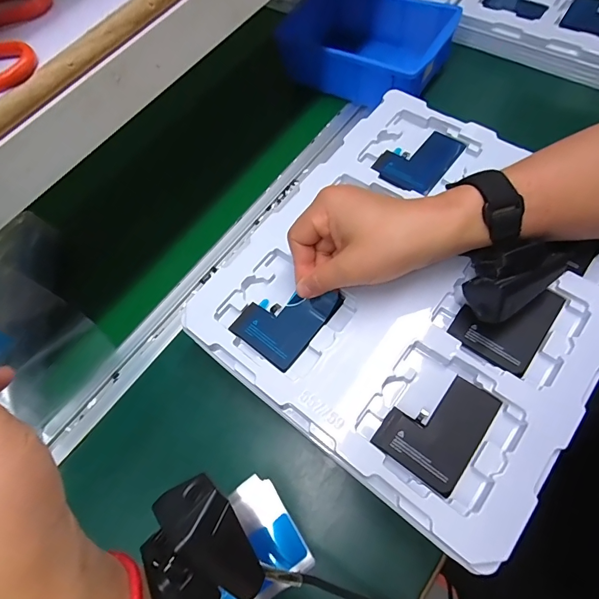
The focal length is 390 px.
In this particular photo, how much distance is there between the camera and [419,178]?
1.183 feet

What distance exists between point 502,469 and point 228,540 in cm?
17.7

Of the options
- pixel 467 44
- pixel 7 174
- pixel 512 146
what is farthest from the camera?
pixel 467 44

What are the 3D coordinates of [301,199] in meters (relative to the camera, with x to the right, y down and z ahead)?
(0.002, -0.092, 0.357)

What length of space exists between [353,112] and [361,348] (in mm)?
351

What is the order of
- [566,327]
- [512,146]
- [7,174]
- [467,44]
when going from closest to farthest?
[7,174], [566,327], [512,146], [467,44]

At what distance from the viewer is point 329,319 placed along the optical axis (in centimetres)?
30.9

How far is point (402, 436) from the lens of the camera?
27.0cm

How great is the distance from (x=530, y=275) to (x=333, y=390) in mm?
157

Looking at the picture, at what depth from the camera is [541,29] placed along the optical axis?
0.471 metres

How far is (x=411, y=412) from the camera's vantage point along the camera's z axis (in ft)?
0.912

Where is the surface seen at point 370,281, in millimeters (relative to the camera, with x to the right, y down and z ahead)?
(50, -12, 273)

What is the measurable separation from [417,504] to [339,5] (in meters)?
0.586

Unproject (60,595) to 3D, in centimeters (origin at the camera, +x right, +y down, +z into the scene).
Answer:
(-7.5, 9.3, 12.3)

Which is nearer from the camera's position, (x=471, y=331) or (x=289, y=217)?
(x=471, y=331)

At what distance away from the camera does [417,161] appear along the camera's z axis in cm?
37.2

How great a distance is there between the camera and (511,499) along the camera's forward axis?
0.242 m

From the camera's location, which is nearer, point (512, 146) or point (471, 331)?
point (471, 331)

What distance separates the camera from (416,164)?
0.370 meters

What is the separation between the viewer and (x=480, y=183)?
0.872 feet

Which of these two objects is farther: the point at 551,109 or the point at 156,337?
the point at 551,109

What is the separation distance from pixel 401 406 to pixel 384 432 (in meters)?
0.023

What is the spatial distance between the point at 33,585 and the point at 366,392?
209mm
